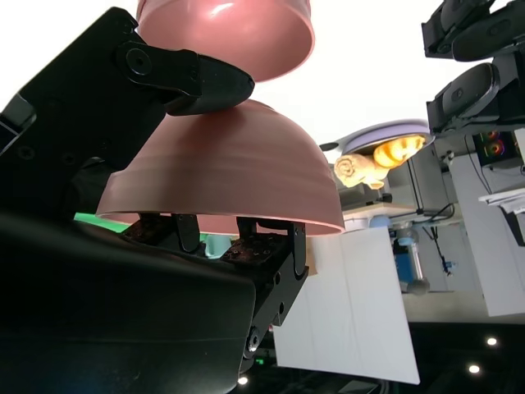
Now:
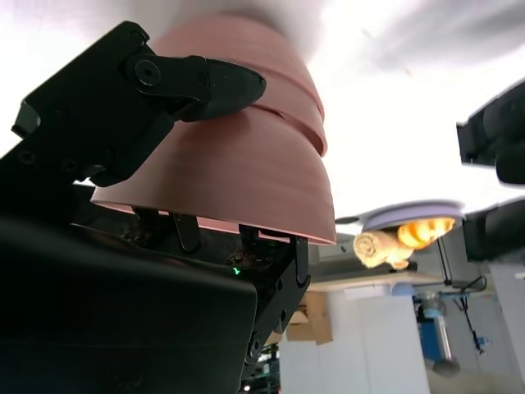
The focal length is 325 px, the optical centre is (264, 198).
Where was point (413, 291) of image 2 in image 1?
[389, 223]
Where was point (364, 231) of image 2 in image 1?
[344, 154]
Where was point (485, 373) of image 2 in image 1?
[451, 291]
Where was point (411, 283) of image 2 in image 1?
[387, 215]
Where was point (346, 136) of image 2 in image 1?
[326, 53]
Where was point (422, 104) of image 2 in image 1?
[393, 15]
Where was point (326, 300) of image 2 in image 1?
[309, 238]
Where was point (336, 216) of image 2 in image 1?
[317, 143]
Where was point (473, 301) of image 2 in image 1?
[442, 230]
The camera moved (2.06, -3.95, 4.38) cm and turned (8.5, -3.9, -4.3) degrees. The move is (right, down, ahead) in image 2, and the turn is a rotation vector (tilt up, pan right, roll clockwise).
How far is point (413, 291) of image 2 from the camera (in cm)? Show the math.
Same point in image 1: (389, 223)
Lens distortion: small
With the camera's turn undone = (389, 223) rotated by (-8.5, 3.9, 4.3) degrees = (414, 285)
Shift in y = 285 - 291 = -6 px, too small to triangulate
Depth by eye ≈ 182.8 cm
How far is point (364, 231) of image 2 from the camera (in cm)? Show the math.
Same point in image 1: (344, 154)
Lens distortion: small
With the camera's turn undone = (344, 154) rotated by (-8.5, 3.9, 4.3) degrees = (369, 209)
Shift in y = 209 - 231 = -22 px
Pixels from centre = 209 - 198 = 11 px
Depth = (focal length × move down - pixels from centre × move ahead) / shift = (325 × (-3.95) - 11 × 4.38) / (-22) = (-1283.75 - 48.18) / (-22) = -1331.93 / (-22) = 60.5 cm
